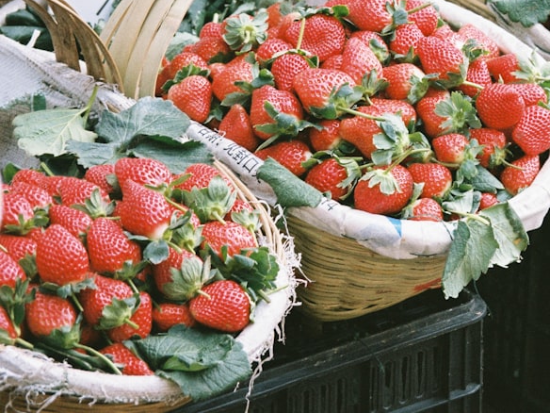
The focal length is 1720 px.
Question: Is the ripe strawberry seen at 222,306 farther from the camera than the pile of strawberries seen at 372,101, or is it the other way around?
Answer: pile of strawberries

Question: Estimate the camera's range to the wicker basket seen at 329,228. (in centimetres) Leave out the unit.
Answer: 116.4

Question: Does the spot at 114,107 or the spot at 530,305 sit farther from the camera?
Answer: spot at 530,305

Question: Not the pixel distance, the real one: how far is the spot at 65,204 from the wicker basket seen at 329,228 in centimetres? Leave out the unit.
Answer: 17.6

